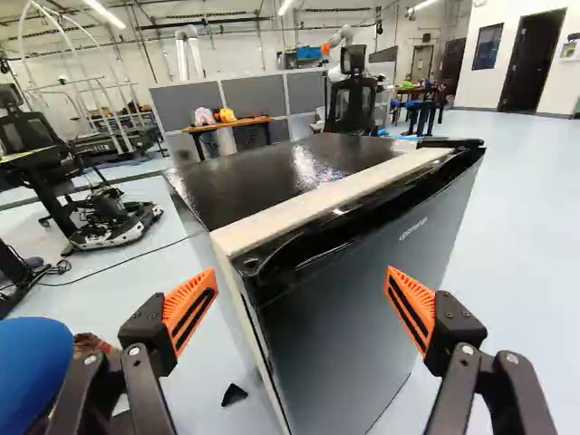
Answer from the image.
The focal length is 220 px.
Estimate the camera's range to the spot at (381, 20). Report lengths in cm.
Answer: Maybe 617.1 cm.
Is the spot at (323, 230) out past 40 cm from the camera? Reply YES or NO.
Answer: NO
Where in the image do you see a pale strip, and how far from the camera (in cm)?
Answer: (318, 202), 23.4 cm
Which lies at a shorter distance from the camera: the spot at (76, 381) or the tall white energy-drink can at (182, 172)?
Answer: No tall white energy-drink can in view, so I can't say.
